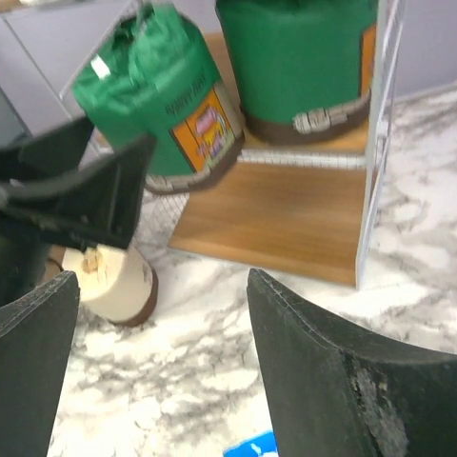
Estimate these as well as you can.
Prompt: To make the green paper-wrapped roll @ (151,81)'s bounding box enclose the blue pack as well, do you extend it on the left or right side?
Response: Right

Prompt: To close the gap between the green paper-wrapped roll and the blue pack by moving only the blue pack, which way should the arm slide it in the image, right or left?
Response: Left

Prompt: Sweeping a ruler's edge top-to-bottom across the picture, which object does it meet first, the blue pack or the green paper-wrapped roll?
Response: The green paper-wrapped roll

